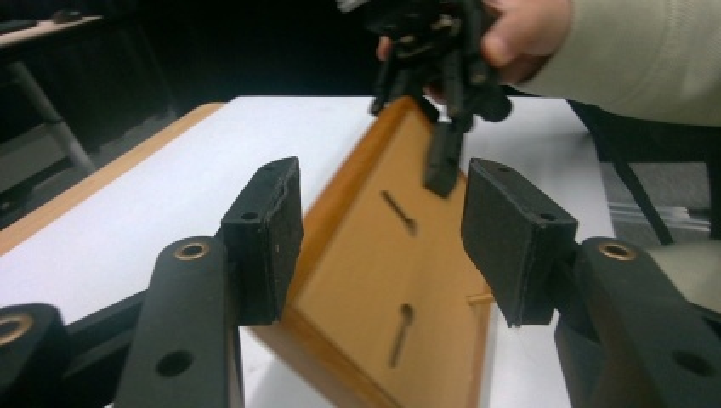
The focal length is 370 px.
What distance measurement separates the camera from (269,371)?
0.710 ft

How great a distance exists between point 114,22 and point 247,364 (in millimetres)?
1417

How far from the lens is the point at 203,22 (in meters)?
1.178

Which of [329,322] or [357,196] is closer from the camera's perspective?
[329,322]

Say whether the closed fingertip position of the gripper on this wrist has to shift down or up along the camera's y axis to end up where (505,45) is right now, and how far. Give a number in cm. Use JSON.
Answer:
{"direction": "up", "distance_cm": 9.1}

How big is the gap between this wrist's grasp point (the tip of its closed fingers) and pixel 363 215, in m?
0.058

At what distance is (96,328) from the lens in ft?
0.221

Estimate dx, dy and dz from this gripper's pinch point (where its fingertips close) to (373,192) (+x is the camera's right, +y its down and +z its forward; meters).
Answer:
(0.001, -0.001, 0.070)

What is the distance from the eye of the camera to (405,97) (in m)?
0.239

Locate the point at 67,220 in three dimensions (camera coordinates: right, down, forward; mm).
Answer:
(-303, 16, 378)

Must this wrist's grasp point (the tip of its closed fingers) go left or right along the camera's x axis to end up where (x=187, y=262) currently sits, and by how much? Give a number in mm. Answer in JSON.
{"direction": "left", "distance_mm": 38}

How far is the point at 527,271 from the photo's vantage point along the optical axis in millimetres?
79

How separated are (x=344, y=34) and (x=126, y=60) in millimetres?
1925

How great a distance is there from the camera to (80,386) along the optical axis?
6.2cm

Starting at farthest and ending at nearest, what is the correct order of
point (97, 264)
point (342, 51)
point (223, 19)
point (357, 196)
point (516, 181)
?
point (223, 19) > point (342, 51) > point (97, 264) > point (357, 196) > point (516, 181)

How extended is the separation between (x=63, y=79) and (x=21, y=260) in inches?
84.42

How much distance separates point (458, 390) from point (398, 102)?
16.4 centimetres

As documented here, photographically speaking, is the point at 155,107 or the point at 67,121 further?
the point at 155,107

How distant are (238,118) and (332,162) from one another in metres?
0.218

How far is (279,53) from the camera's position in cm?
108.9

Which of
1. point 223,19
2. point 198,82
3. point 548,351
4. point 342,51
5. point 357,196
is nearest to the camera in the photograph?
point 357,196

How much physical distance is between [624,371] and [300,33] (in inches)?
43.40

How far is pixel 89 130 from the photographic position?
2.057 meters

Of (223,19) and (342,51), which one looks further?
(223,19)

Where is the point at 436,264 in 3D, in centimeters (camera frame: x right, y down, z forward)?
(4.0, 3.2, 19.6)

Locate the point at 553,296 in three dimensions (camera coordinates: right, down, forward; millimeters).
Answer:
(42, 20, 80)

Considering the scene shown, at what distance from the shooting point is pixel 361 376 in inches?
5.10
